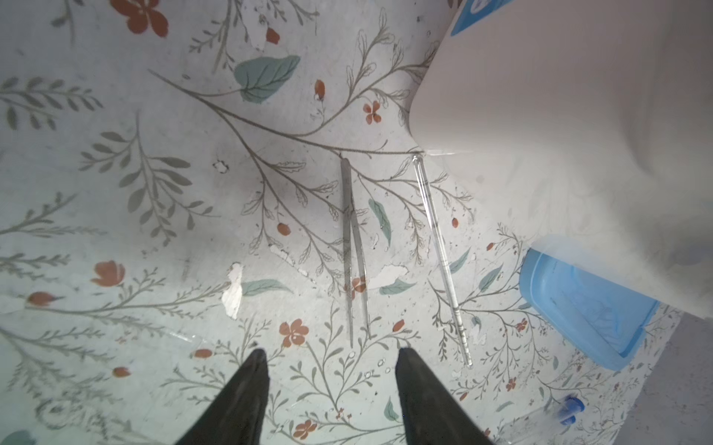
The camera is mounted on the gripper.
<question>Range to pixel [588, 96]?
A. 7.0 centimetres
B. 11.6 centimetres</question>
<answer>A.</answer>
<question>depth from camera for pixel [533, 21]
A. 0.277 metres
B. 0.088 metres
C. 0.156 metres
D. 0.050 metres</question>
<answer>B.</answer>
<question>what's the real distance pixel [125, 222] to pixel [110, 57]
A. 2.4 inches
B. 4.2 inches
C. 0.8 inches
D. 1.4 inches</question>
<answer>A.</answer>
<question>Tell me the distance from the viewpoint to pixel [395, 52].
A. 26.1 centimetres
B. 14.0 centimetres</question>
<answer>B.</answer>
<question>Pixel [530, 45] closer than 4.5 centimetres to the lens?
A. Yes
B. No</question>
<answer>B.</answer>
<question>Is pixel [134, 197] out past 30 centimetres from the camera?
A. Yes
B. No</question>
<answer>B.</answer>
